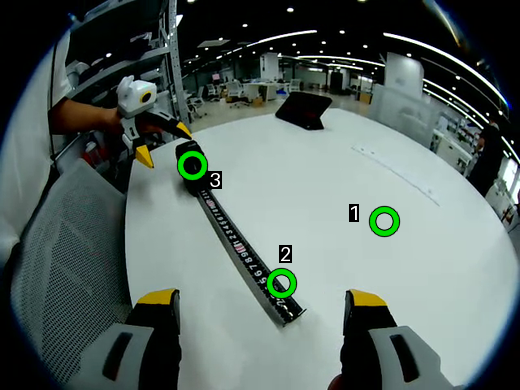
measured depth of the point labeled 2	17.7 cm
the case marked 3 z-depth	26.9 cm
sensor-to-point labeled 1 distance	22.8 cm
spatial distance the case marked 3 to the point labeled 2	22.7 cm
